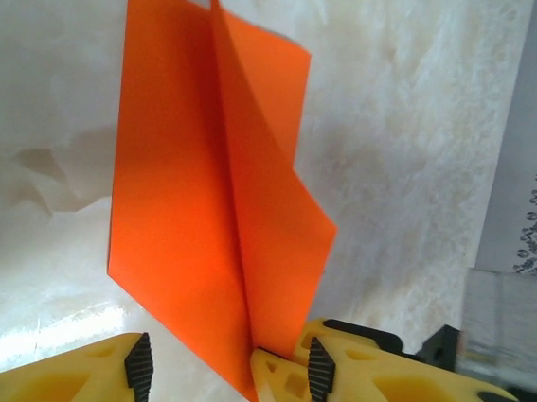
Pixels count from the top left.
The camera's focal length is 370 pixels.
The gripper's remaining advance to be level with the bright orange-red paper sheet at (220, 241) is 0.078 metres.
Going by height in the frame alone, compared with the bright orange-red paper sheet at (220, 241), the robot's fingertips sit lower.
